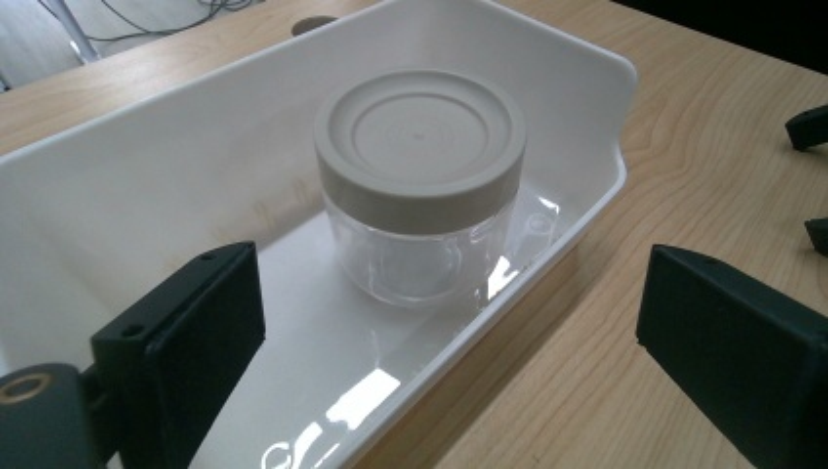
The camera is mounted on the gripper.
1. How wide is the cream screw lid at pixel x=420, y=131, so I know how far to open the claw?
approximately 7.1 cm
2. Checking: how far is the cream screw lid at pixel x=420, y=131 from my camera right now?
approximately 16.1 cm
